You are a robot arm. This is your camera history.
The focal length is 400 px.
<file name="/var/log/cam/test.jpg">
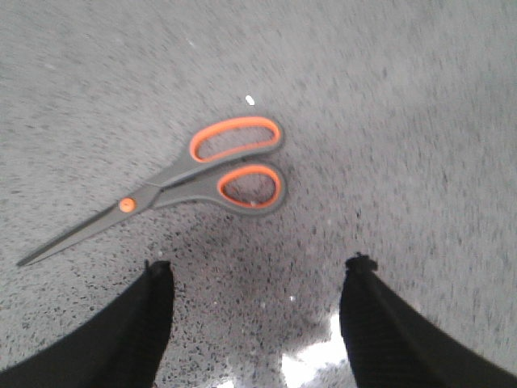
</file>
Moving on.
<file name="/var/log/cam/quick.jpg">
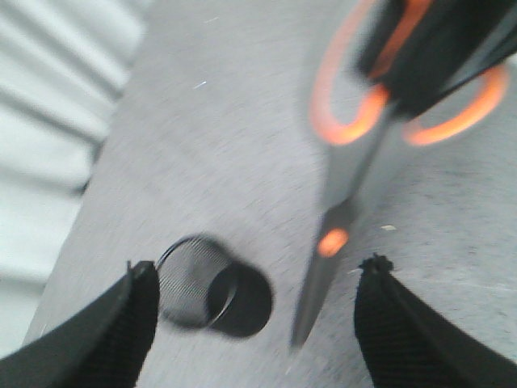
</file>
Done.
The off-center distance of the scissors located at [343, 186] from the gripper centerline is 4.4 centimeters to the right.
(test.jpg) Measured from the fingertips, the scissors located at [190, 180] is 17.6 centimeters away.
